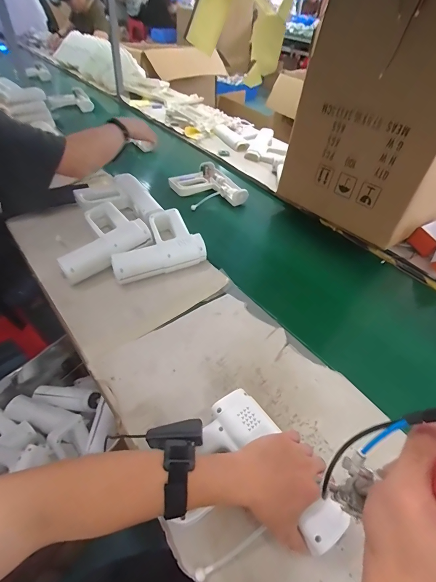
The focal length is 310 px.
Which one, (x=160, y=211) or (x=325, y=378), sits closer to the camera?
(x=325, y=378)

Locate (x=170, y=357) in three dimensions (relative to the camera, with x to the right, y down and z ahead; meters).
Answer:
(-0.088, 0.123, 0.566)

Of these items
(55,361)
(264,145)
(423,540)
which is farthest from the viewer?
(264,145)

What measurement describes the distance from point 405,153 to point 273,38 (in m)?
0.429

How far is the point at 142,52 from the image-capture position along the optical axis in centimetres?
215.4

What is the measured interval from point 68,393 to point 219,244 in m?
0.601

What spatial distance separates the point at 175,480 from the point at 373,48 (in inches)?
32.45

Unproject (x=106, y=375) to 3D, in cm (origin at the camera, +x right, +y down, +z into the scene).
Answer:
(-19.3, 14.6, 53.0)

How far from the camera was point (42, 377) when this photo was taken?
0.990 meters

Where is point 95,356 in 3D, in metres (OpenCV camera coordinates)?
(-0.220, 0.117, 0.551)

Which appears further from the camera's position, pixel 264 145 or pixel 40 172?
pixel 264 145

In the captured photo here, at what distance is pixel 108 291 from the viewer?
2.210 ft

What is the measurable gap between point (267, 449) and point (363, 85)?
738 mm

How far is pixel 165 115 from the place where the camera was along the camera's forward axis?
1.499 metres

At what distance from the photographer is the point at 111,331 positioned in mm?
598

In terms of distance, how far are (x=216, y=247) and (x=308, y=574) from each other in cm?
63.5

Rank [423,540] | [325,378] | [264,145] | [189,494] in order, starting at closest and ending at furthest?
[423,540] → [189,494] → [325,378] → [264,145]

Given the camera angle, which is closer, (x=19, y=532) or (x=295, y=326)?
(x=19, y=532)

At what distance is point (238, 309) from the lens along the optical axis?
0.640m

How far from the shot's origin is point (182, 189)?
97.0cm

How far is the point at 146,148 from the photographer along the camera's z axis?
3.966ft

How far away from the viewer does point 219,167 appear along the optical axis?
1.213 m

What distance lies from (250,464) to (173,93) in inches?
74.78
